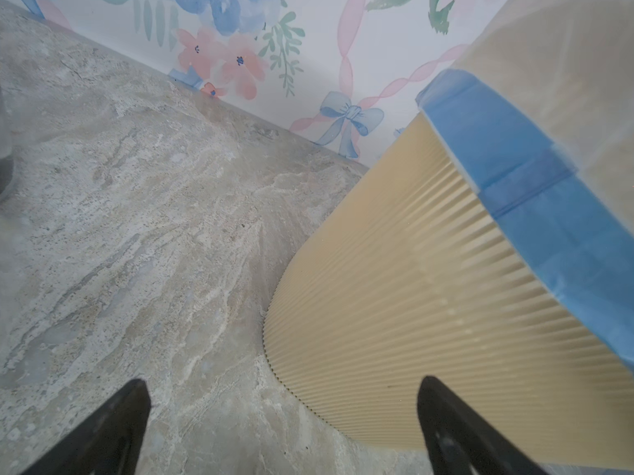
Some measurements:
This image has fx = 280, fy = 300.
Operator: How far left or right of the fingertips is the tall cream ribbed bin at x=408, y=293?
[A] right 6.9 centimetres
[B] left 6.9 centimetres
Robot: [A] right 6.9 centimetres
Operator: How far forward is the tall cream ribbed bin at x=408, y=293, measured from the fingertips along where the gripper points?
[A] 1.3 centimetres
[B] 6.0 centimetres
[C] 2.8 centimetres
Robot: [B] 6.0 centimetres
